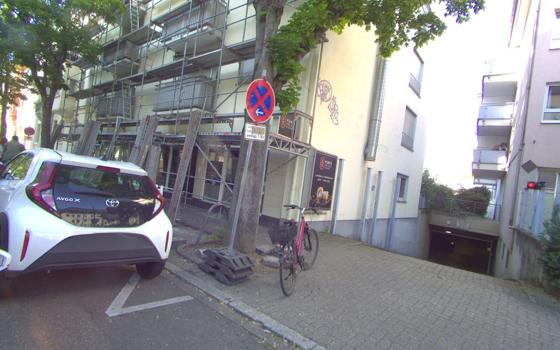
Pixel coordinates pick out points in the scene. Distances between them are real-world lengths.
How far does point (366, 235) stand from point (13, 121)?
45.8 m

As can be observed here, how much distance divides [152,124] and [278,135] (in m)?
5.16

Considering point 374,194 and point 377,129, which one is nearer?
point 377,129

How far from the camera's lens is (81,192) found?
312 cm

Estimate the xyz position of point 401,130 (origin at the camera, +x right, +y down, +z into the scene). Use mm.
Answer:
(5584, -2337, 13367)

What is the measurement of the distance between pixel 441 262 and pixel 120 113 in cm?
2408

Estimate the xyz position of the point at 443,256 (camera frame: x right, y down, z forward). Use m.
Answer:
(14.16, 6.19, 25.19)

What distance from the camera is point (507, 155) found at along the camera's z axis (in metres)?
18.5

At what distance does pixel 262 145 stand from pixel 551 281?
5.65 m

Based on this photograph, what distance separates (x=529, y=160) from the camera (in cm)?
1082

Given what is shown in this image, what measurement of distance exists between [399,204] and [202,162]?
9580 mm

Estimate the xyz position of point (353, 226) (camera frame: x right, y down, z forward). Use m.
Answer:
(2.65, 1.54, 10.58)

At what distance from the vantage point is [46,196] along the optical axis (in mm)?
2923

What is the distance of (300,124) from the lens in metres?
7.95

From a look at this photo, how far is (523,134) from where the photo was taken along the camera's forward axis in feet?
36.5

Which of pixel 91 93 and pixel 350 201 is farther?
pixel 91 93

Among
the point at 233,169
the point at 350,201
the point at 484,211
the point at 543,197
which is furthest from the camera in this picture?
the point at 484,211

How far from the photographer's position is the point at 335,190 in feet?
30.3

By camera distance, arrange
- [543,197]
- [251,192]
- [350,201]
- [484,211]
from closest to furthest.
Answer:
1. [251,192]
2. [543,197]
3. [350,201]
4. [484,211]

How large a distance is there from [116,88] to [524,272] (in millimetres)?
18681

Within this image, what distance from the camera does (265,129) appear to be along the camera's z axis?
14.2ft

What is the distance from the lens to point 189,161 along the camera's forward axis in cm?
770
